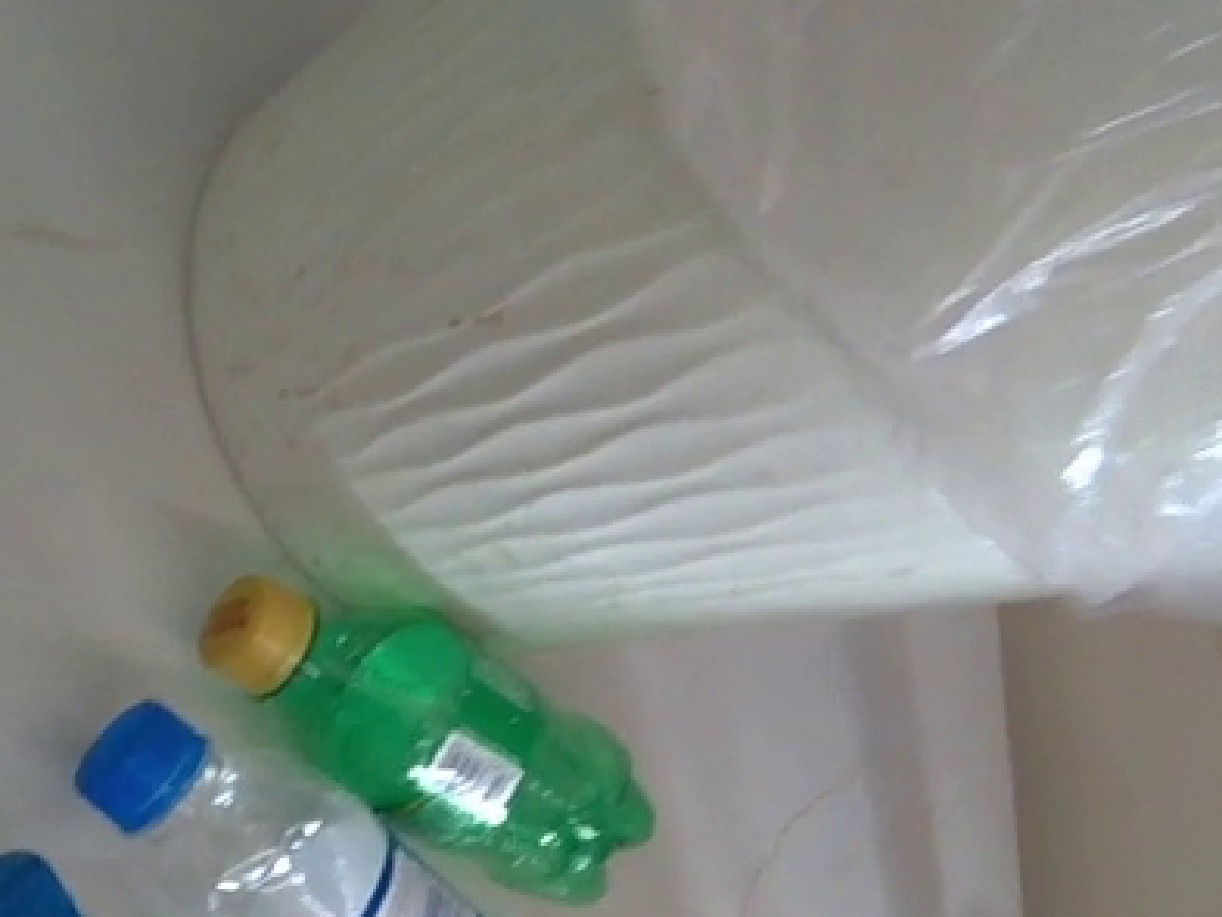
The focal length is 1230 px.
The breadth of the yellow cap located at [256, 635] is about 0.03 meters.
The range from the camera to the yellow cap located at [256, 635] is 0.33 meters.
